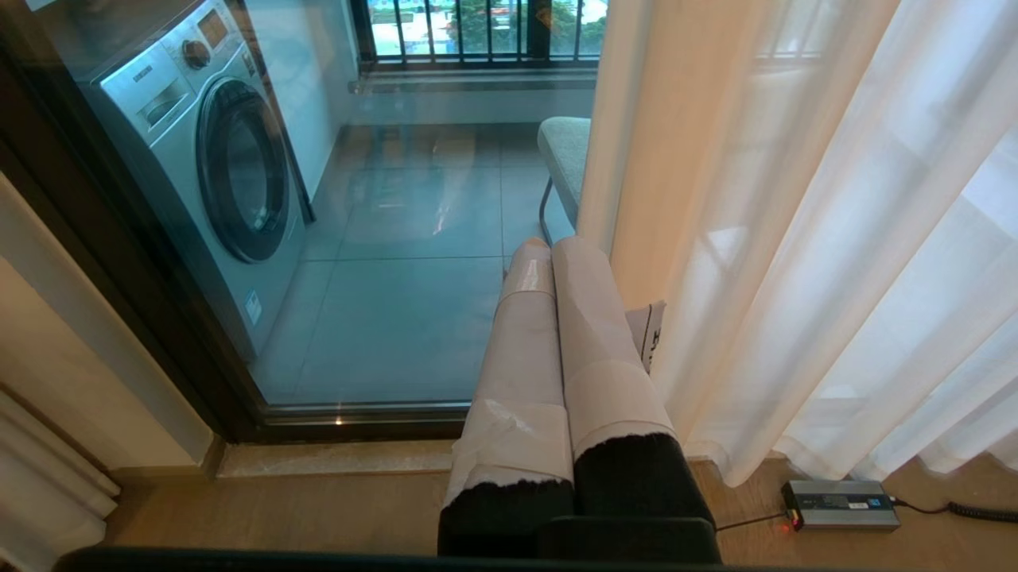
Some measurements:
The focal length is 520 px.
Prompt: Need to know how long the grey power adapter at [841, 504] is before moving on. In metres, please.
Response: 0.241m.

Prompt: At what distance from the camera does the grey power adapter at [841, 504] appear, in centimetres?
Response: 118.4cm.

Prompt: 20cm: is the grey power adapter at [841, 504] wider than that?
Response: No.

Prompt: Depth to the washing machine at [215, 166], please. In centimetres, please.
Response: 79.0cm.

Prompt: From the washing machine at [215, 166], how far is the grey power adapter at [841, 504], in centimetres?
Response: 145.7cm.

